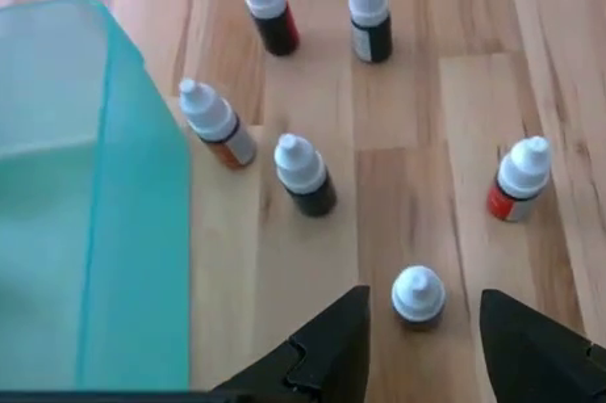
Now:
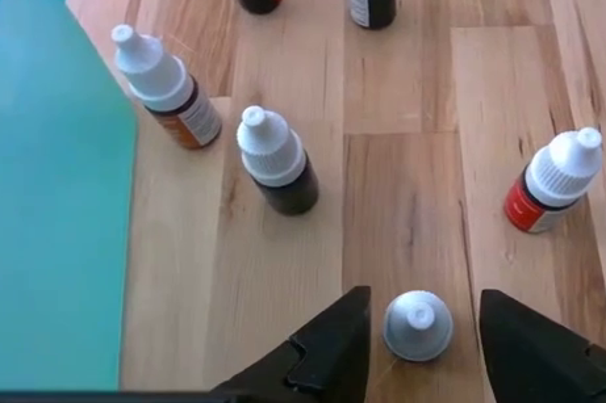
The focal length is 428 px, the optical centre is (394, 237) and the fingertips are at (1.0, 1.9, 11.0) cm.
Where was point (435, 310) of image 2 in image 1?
[429, 280]
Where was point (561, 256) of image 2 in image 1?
[534, 239]
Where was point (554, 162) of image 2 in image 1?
[515, 163]
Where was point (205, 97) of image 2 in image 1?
[244, 127]
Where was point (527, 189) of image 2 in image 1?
[500, 186]
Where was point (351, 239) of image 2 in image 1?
[364, 233]
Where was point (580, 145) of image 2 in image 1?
[531, 149]
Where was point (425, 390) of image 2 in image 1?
[426, 347]
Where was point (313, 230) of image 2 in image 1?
[334, 227]
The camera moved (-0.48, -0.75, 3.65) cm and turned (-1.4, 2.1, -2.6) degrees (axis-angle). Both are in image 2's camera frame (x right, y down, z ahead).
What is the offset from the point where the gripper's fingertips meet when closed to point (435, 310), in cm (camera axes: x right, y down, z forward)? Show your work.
In image 1: (429, 280)
Lens distortion: small
With the camera's turn undone = (429, 280) rotated by (1.4, -2.1, 2.6) degrees = (411, 271)
Parallax in y = 271 - 310 = -39 px
Pixels from centre = 271 - 237 = 34 px
Depth = (focal length · move down - pixels from centre · move ahead) / parallax = (428 · (-0.75) - 34 · 3.65) / (-39) = (-321 - 124.1) / (-39) = -445.1 / (-39) = 11.4 cm
Right of the camera = (x - centre x) · depth / focal length = (435 - 394) · 11.4 / 428 = 1.1 cm
Down from the camera = (y - centre y) · depth / focal length = (310 - 237) · 11.4 / 428 = 1.9 cm
Offset = (right, down, depth) - fingertips = (1.1, 1.9, 11.4) - (1.0, 1.9, 11.0) = (0.1, 0.0, 0.4) cm
Would closing now pinch that exact spot? yes
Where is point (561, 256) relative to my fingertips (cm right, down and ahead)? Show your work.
In image 1: (534, 239)
Lens distortion: small
With the camera's turn undone = (534, 239) rotated by (1.4, -2.1, 2.6) degrees = (517, 235)
Parallax in x = 517 - 561 = -44 px
Pixels from centre = 517 - 394 = 123 px
Depth = (focal length · move right - pixels from centre · move ahead) / parallax = (428 · (-0.48) - 123 · 3.65) / (-44) = (-205.44 - 448.95) / (-44) = -654.39 / (-44) = 14.9 cm
Right of the camera = (x - centre x) · depth / focal length = (561 - 394) · 14.9 / 428 = 5.8 cm
Down from the camera = (y - centre y) · depth / focal length = (256 - 237) · 14.9 / 428 = 0.7 cm
Offset = (right, down, depth) - fingertips = (5.8, 0.7, 14.9) - (1.0, 1.9, 11.0) = (4.8, -1.2, 3.9) cm
Would closing now pinch that exact spot? no
